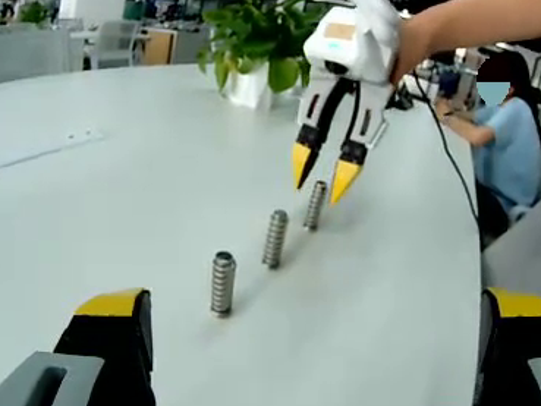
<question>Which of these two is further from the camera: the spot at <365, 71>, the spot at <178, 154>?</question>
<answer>My answer is the spot at <178, 154>.</answer>
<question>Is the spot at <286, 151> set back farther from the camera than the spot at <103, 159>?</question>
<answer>yep</answer>
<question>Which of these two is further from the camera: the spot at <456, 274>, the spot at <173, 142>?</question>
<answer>The spot at <173, 142> is further away.</answer>
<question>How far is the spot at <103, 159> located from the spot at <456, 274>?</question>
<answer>It comes to 48.7 cm.</answer>
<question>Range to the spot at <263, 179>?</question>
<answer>Estimated at 43.8 cm.</answer>
